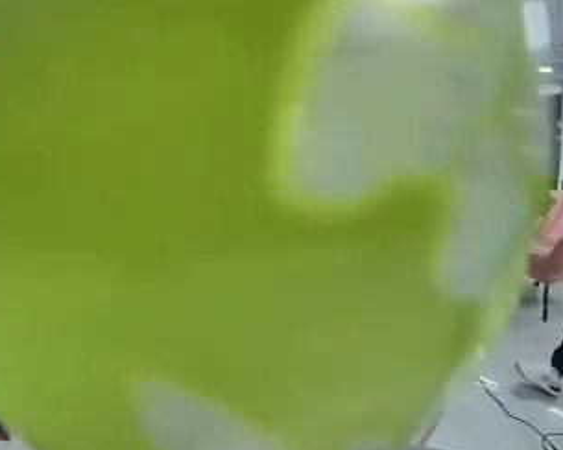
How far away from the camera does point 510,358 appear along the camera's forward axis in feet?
3.651

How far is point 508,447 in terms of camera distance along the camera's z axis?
0.630 meters

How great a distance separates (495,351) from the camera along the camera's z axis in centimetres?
119.1

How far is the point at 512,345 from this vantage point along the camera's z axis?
3.999 feet

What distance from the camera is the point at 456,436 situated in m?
0.732
